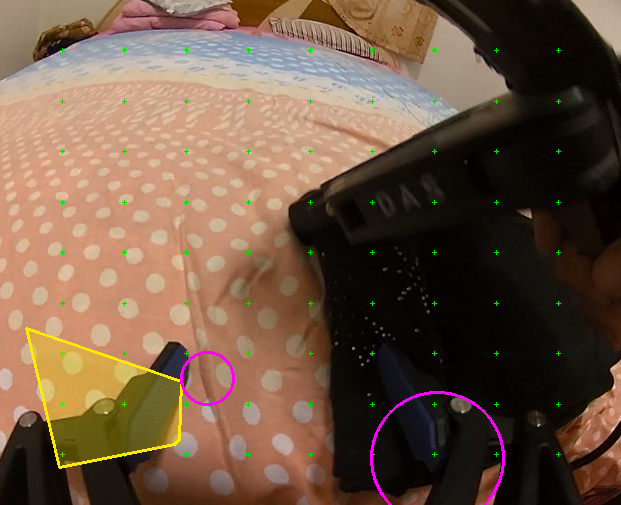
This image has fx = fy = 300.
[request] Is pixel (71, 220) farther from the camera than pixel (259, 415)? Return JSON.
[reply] {"result": true}
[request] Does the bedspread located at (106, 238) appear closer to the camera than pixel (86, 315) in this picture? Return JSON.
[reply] {"result": false}
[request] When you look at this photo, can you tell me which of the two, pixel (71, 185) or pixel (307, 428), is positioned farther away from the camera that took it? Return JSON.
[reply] {"result": "pixel (71, 185)"}
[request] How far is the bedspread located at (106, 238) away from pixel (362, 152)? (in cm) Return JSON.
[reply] {"result_cm": 20.2}
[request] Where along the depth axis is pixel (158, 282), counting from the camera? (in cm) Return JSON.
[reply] {"result_cm": 12.4}
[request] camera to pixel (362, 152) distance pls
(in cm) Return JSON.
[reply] {"result_cm": 23.8}
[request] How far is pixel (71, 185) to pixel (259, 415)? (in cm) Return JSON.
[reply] {"result_cm": 18.6}
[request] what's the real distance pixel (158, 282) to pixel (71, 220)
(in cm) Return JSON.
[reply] {"result_cm": 7.6}
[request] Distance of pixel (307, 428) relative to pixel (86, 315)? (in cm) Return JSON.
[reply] {"result_cm": 10.6}
